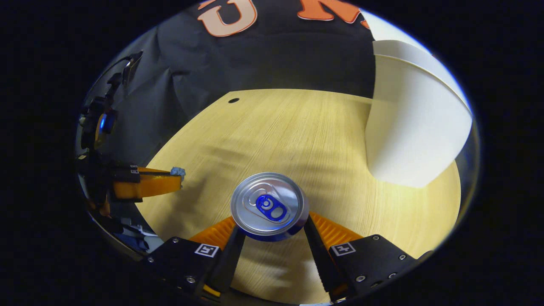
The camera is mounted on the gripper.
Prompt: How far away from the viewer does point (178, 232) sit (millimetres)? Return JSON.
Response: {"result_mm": 184}

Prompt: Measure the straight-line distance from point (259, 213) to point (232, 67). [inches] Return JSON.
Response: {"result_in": 25}

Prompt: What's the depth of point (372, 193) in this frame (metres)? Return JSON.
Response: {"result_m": 0.19}

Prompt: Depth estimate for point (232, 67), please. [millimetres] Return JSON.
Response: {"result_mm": 466}

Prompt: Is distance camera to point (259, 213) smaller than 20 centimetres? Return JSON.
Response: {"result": true}

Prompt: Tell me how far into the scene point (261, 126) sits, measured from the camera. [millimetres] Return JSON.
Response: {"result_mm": 361}

